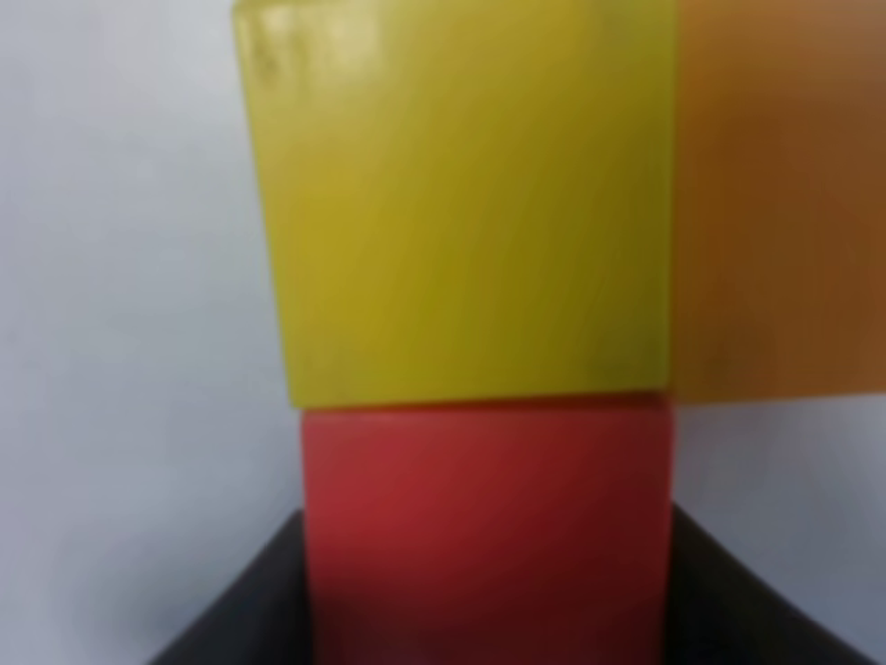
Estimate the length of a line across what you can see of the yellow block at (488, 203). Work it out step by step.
Physical size ~ 4.4 cm
Endpoints: (265, 203), (669, 203)
Size in pixels = 669 - 265 = 404 px
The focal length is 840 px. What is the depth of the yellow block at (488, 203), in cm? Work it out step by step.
Depth = focal length * physical size / size in pixels = 840 * 4.4 / 404 = 9.1 cm
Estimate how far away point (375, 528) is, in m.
0.102
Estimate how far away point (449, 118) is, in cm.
9.0
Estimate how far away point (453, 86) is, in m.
0.089
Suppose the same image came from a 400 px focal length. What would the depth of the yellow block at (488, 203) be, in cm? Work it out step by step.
Depth = focal length * physical size / size in pixels = 400 * 4.4 / 404 = 4.4 cm
